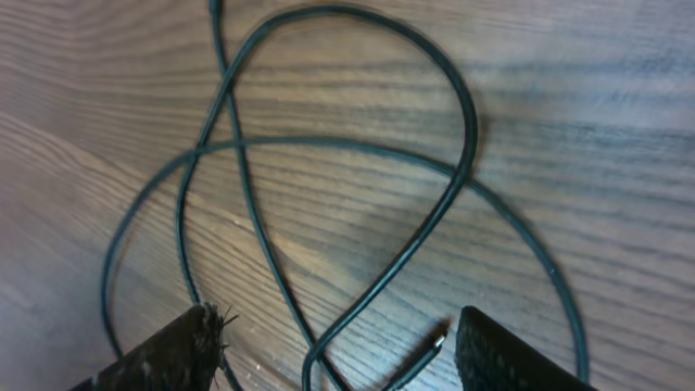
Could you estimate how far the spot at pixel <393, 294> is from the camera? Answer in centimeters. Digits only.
17.0
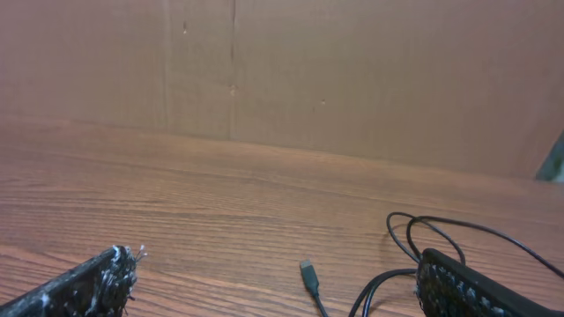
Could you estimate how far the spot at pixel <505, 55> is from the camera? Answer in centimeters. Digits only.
51.1
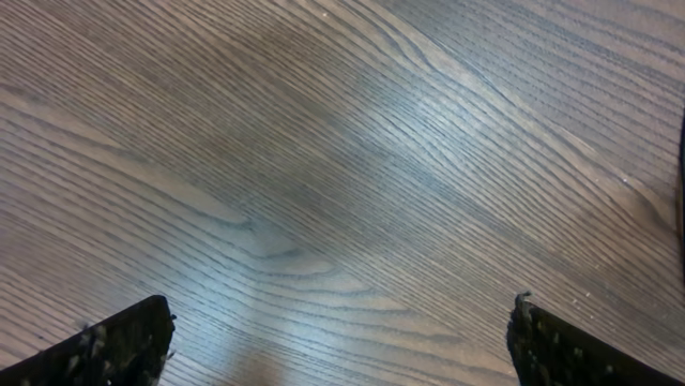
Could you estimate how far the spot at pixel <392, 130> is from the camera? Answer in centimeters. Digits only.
23.0
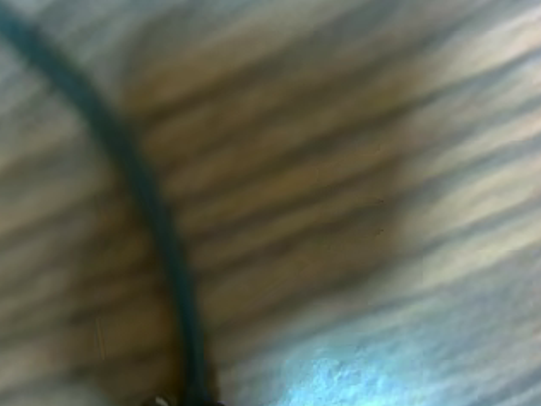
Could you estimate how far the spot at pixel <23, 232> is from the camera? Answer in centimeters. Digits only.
8.4
